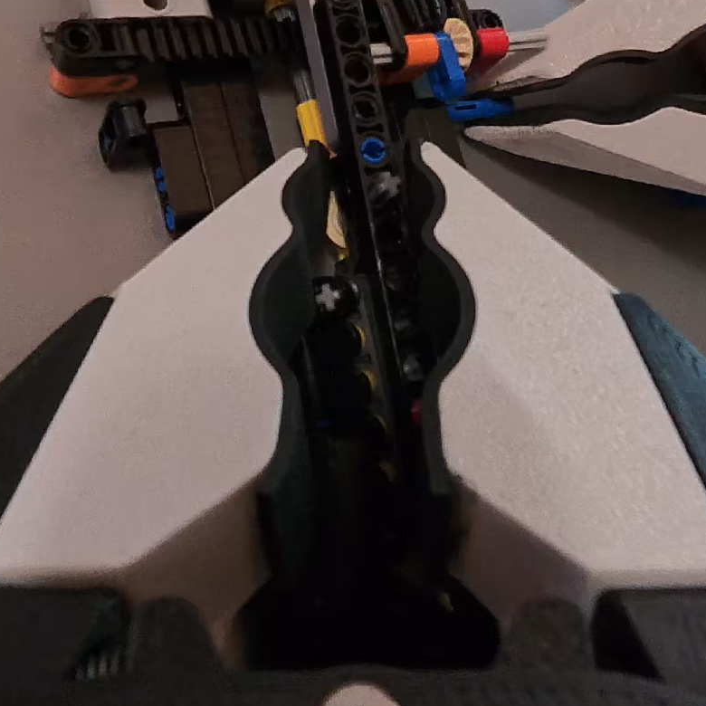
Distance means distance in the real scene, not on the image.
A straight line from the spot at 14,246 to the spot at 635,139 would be 140 mm long.
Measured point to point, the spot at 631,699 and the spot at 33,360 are 69 mm apart.
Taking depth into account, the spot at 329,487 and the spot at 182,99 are 79 mm apart.
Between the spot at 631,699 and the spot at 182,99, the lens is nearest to the spot at 631,699.
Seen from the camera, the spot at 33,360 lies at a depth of 87 mm.
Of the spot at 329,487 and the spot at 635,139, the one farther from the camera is the spot at 635,139.
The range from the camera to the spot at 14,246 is 131 mm.
